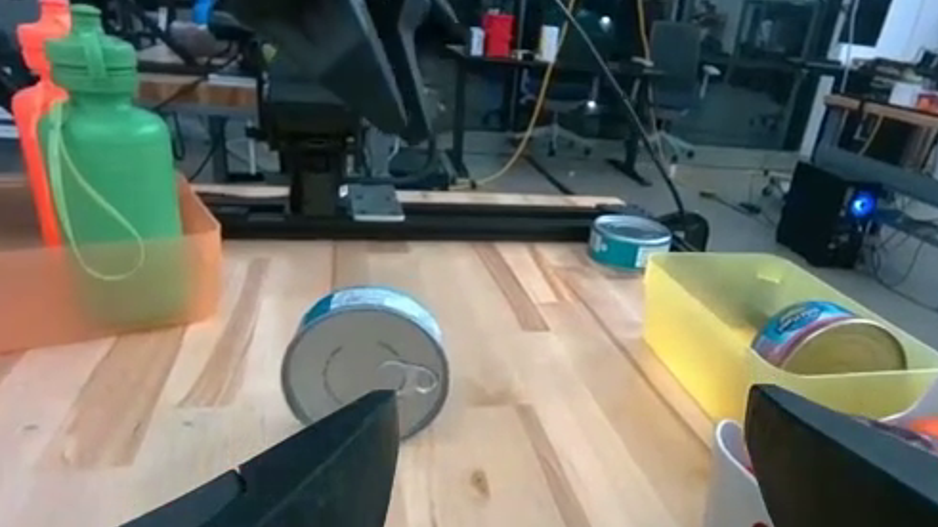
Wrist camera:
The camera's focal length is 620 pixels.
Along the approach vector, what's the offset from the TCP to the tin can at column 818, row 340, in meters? Approx. 0.236 m.
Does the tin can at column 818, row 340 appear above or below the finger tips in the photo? The tin can at column 818, row 340 appears above the finger tips in the photo.
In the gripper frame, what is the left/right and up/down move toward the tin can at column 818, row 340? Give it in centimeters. You'd move 15.8 cm right and 8.4 cm down.
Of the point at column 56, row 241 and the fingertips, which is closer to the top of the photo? The point at column 56, row 241 is nearer the top of the photo than the fingertips.
